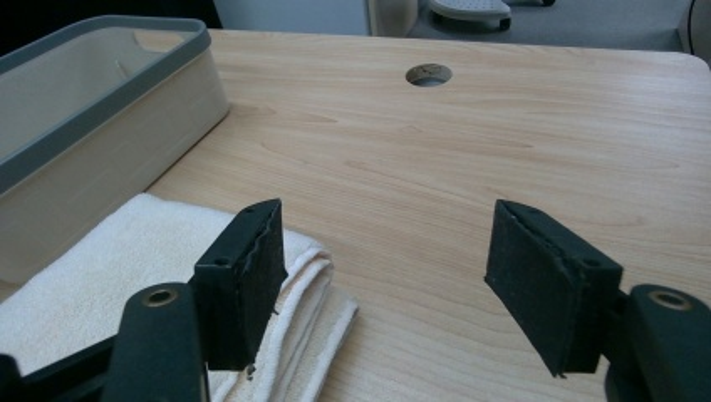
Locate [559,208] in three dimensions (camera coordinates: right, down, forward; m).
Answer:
(0.139, 0.005, 0.247)

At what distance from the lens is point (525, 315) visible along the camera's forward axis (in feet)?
0.273

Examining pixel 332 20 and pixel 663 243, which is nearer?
pixel 663 243

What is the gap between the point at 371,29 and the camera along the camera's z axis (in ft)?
4.734

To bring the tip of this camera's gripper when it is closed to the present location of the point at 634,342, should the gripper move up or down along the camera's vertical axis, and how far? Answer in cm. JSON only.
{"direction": "down", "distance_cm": 1.7}

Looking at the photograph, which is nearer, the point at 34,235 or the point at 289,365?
the point at 289,365

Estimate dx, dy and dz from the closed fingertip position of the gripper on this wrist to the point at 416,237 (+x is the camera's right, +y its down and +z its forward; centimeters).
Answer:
(3.3, 1.8, 13.5)

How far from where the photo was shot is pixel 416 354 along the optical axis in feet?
0.636

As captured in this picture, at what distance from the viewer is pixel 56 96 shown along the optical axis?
39.2cm

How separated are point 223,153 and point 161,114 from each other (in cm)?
6.1

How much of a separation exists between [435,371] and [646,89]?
1.051 ft

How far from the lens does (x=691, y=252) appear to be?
213mm

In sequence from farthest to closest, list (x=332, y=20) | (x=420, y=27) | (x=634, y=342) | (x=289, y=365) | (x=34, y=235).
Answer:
(x=420, y=27)
(x=332, y=20)
(x=34, y=235)
(x=289, y=365)
(x=634, y=342)

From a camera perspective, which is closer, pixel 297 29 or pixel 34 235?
pixel 34 235

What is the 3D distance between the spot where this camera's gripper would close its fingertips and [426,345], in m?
0.115

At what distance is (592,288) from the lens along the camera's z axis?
65 millimetres

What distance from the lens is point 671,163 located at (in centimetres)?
26.2

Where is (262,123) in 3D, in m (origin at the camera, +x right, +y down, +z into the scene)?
(-0.094, -0.079, 0.370)

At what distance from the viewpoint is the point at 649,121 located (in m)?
0.295

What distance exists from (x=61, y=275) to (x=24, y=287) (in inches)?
0.78

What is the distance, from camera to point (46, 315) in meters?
0.174

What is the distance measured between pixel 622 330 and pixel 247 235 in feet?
0.247

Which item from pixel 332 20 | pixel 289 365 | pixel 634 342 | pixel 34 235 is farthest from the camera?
pixel 332 20

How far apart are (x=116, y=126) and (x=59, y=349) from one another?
0.173m

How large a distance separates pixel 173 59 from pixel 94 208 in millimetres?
137

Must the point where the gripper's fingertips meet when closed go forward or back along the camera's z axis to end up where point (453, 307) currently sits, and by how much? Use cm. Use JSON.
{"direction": "forward", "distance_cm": 9.7}

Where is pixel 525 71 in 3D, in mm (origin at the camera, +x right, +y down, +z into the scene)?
(176, -133, 373)
